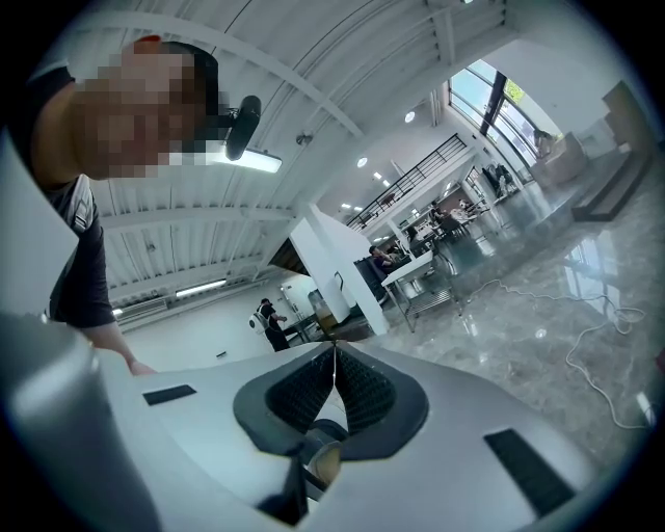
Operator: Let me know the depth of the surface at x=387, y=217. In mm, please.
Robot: 6864 millimetres from the camera.
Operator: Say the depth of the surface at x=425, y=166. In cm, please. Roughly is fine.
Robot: It's 567 centimetres away.
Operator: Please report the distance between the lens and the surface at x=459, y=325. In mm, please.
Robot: Approximately 1357 millimetres.
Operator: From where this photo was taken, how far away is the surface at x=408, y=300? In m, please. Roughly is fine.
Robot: The depth is 2.18 metres.
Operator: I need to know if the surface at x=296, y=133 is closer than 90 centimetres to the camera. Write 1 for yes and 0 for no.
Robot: 0
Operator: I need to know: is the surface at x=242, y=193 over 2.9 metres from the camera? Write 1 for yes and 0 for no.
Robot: 0
